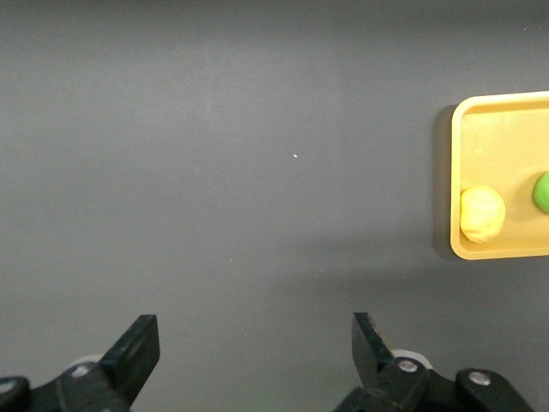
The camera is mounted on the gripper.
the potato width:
7 cm
